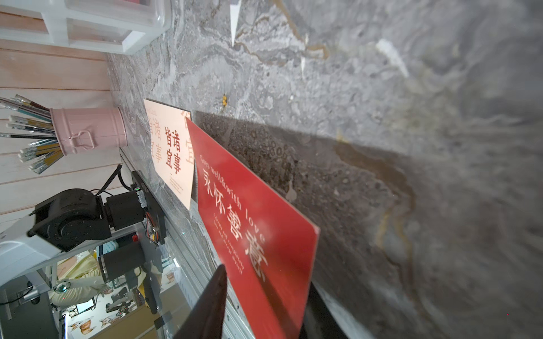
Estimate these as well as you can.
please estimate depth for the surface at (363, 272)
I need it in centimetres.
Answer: 7.8cm
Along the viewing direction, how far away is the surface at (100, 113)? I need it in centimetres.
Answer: 41.9cm
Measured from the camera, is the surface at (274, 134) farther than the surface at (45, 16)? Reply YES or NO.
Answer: NO
